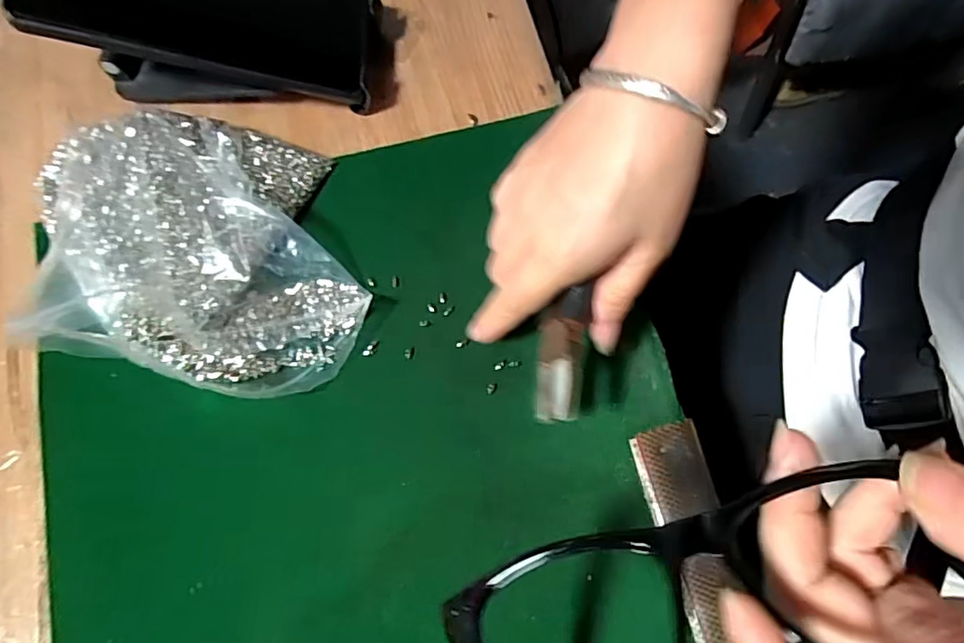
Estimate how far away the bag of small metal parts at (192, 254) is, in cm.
28.9
